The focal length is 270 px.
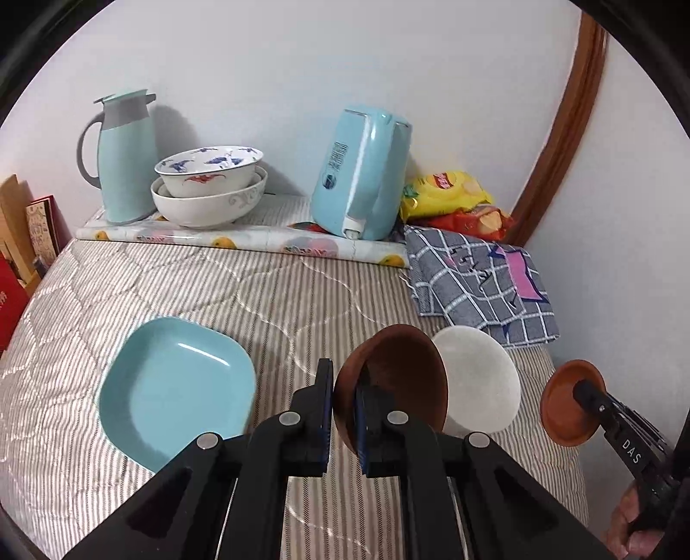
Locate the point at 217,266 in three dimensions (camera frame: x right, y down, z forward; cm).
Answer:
(-16.7, -4.5, 33.1)

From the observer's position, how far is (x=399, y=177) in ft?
1.20

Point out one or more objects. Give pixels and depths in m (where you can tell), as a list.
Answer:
- brown dish (560, 409)
- dark brown bowl (398, 379): 0.130 m
- striped bed (215, 284): 0.310 m

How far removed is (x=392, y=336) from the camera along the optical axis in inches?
4.71

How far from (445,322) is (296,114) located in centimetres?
42.5

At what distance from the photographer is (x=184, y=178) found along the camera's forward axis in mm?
280

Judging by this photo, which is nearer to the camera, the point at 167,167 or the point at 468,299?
the point at 468,299

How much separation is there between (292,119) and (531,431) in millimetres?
617

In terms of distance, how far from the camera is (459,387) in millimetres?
272

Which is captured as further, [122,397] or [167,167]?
[167,167]

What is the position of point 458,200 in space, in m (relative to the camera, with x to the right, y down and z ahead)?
(0.207, -0.175, 0.410)

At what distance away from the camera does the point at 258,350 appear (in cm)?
26.6

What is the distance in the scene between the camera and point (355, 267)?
381mm

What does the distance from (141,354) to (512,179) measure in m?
0.74

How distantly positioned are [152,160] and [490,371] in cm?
59.5

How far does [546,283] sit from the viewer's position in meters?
0.48

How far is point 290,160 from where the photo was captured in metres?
0.45

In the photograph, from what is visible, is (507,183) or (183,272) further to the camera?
(507,183)
